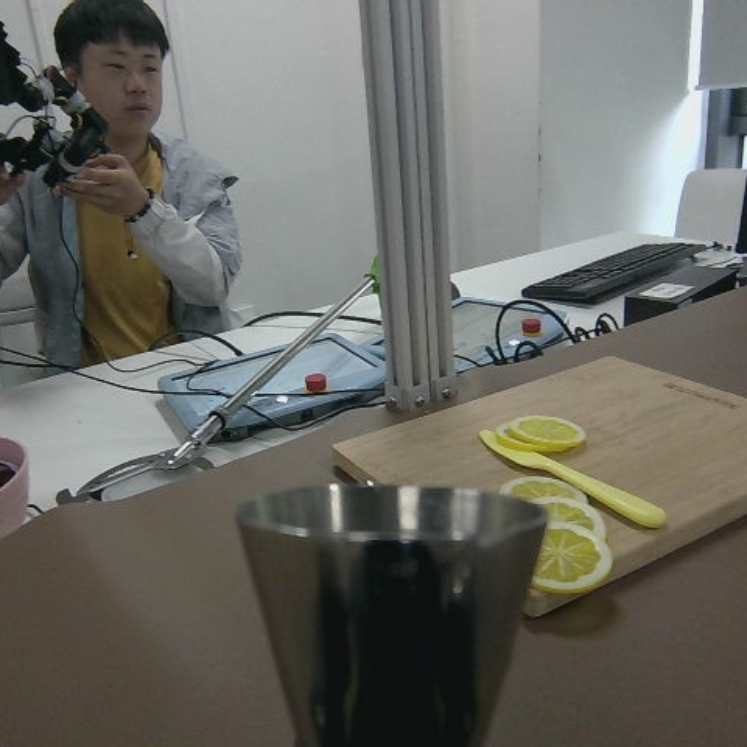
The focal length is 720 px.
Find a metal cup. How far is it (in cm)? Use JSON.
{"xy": [391, 590], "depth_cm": 12.7}
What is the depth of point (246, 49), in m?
2.48
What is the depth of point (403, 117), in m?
0.60
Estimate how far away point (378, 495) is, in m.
0.20
